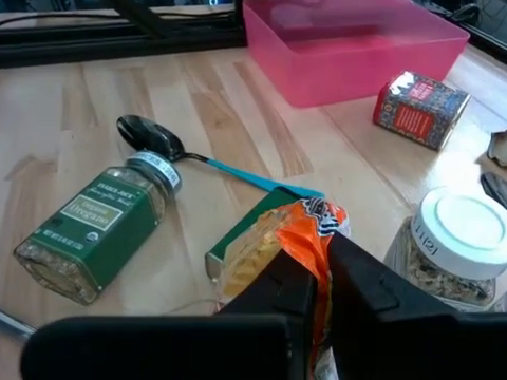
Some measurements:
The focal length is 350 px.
Q: Nudging the green spice tin located at x=74, y=253 so it sits further from the image's vertical centre line means moving it which way, left or right?
A: left
Q: Poking the green spice tin located at x=74, y=253 so it moves toward the image's vertical centre line: left or right side?
A: left
